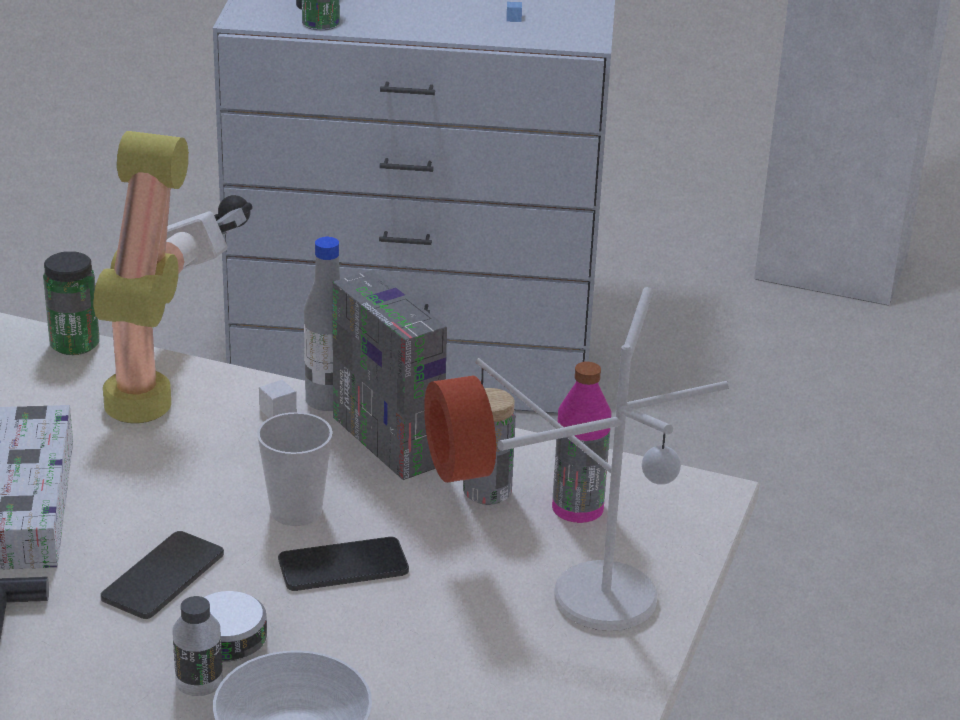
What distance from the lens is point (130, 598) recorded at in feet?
7.063

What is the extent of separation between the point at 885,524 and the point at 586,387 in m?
1.796

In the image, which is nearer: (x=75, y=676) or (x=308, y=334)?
(x=75, y=676)

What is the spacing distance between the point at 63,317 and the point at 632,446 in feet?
5.785

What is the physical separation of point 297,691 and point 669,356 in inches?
97.56

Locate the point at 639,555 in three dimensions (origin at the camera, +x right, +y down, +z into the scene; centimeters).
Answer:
(18.6, 22.9, 226.5)

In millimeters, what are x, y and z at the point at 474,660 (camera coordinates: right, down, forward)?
(-6, 325, 2095)

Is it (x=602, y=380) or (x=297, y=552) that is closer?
(x=297, y=552)

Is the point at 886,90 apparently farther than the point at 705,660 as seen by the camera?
Yes

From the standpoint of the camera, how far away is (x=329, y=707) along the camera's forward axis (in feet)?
6.595

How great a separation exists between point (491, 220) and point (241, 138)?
1.737 ft

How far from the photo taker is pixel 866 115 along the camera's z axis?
4.412m

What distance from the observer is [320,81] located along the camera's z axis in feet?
12.502

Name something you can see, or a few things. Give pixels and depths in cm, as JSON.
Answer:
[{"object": "jar", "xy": [70, 303], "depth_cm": 255.5}, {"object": "ball", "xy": [661, 465], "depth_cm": 195.5}]

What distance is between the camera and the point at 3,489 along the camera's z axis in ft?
7.350

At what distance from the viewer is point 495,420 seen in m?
2.274

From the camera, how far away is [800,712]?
11.105ft

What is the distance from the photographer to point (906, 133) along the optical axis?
4401 millimetres
